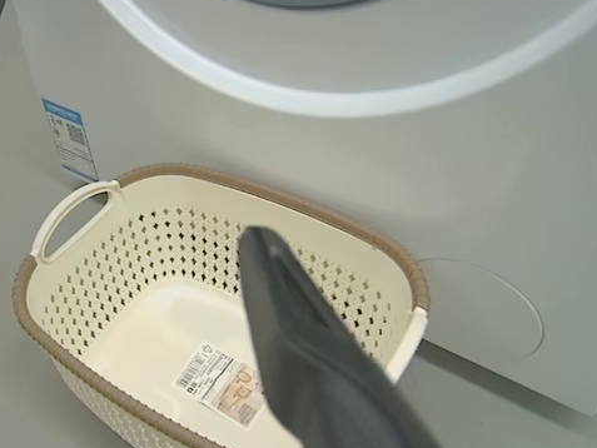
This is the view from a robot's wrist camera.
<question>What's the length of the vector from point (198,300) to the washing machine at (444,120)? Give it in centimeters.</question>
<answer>30</answer>
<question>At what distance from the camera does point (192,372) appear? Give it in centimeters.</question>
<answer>54</answer>
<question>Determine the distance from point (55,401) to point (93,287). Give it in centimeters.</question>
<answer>10</answer>
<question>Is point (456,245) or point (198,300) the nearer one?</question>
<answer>point (456,245)</answer>
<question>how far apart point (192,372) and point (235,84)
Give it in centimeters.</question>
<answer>25</answer>
